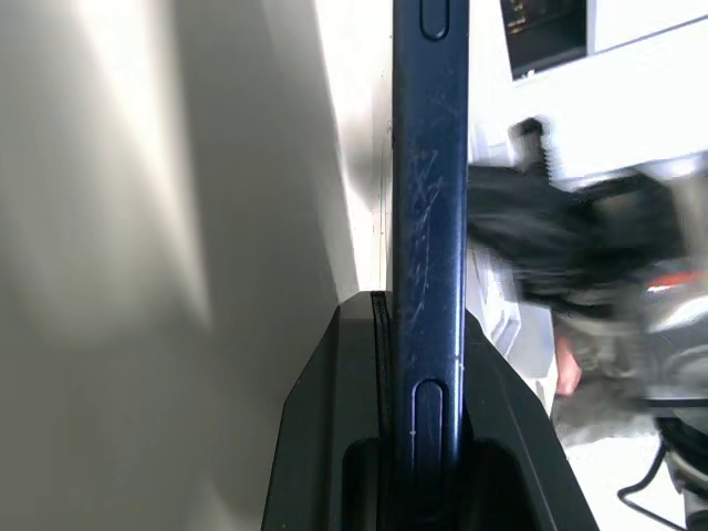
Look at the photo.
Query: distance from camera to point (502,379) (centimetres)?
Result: 7.0 cm.
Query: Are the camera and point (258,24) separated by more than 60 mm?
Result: Yep.
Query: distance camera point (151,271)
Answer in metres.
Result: 0.077 m.
